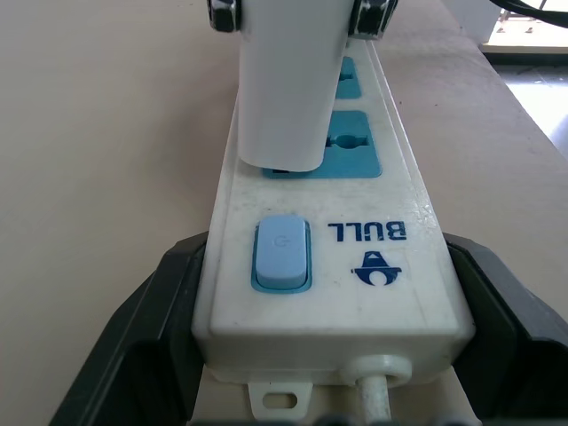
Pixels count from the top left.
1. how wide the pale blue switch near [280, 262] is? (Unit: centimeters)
1.1 cm
